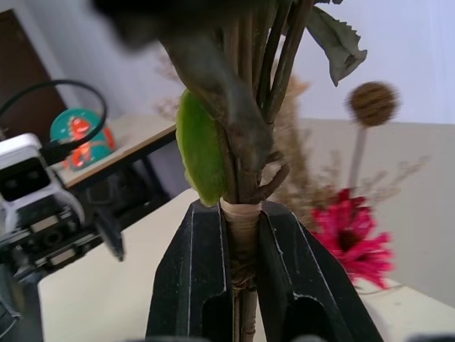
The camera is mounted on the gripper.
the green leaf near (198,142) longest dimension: 27 millimeters
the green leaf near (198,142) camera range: 74 millimeters
